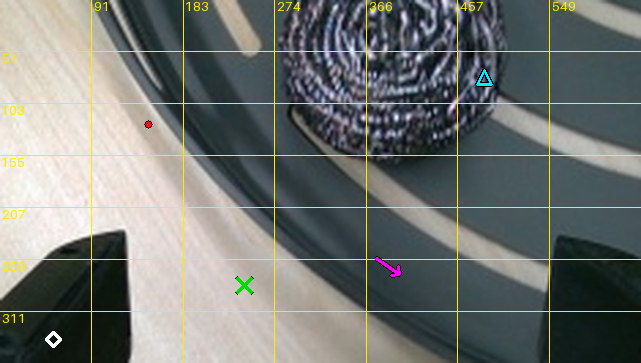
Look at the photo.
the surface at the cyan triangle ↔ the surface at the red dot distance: 11cm
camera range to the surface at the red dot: 19cm
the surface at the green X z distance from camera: 19cm
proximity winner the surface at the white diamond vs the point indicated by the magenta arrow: the surface at the white diamond
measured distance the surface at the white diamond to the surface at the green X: 12cm
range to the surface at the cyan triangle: 15cm
